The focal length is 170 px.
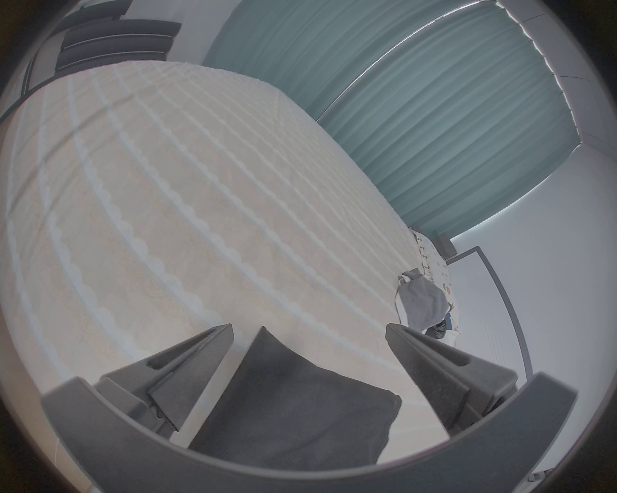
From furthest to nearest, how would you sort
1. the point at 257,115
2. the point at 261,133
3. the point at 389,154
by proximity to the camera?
1. the point at 389,154
2. the point at 257,115
3. the point at 261,133

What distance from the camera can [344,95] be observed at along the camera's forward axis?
1.063m

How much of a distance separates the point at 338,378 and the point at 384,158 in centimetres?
156.8

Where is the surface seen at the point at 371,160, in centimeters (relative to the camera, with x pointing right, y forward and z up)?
(56.6, 132.1, 76.1)

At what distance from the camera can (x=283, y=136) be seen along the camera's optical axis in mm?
493

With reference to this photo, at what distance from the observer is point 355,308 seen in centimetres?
32.2

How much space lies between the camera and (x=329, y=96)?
1104 millimetres

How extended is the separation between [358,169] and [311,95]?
86.2 cm

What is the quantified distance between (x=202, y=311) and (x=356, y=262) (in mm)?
348

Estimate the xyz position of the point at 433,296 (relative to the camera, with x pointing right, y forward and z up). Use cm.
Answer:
(40.5, 44.3, -15.8)

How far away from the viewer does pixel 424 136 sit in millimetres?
1029

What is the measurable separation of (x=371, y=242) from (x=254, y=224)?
0.402 metres

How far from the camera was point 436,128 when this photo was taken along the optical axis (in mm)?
949

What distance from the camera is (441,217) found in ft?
4.462

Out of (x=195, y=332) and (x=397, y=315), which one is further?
(x=397, y=315)

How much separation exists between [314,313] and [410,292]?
0.380 meters

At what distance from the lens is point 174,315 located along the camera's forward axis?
0.134 m

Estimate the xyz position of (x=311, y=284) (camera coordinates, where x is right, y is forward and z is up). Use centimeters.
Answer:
(0.7, 27.6, -6.3)

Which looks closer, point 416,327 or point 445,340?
point 416,327

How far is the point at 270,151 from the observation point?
39.2 cm

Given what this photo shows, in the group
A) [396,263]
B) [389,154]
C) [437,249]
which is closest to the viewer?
[396,263]

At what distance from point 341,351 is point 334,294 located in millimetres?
101

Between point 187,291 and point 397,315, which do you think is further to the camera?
point 397,315
